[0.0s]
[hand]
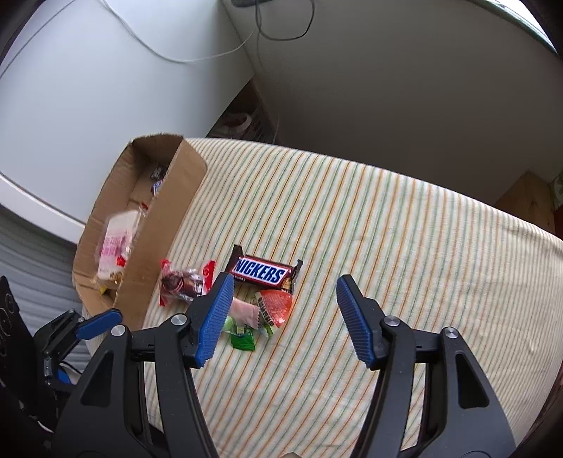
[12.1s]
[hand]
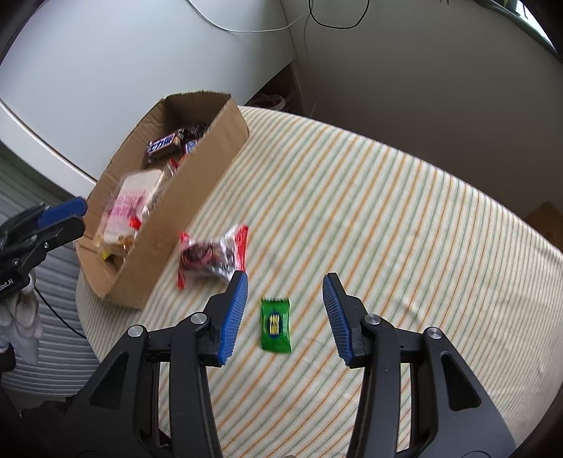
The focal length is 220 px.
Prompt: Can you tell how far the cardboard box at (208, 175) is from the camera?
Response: Approximately 22.3 centimetres.

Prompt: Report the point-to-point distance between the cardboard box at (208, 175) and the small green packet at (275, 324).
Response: Approximately 16.6 centimetres.

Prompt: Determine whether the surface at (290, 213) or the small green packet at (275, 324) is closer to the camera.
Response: The small green packet at (275, 324).

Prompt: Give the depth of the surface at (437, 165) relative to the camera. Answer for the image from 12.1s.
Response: Approximately 56.4 centimetres.

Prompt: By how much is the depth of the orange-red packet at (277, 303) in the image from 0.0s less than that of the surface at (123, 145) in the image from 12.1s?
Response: 7.0 centimetres.

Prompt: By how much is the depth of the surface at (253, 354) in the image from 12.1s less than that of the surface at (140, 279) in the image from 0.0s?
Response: 5.1 centimetres.

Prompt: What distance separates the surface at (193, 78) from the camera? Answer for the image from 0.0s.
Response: Approximately 40.5 centimetres.

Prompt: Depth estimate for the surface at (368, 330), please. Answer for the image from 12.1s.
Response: Approximately 7.1 centimetres.

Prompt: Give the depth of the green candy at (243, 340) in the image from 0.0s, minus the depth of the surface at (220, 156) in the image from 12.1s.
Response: -3.6 centimetres.

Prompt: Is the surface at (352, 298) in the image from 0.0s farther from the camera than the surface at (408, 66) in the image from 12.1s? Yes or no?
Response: No.

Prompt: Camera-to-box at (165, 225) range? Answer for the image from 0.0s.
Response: Approximately 23.9 centimetres.

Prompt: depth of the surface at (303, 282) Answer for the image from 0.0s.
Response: Approximately 19.8 centimetres.

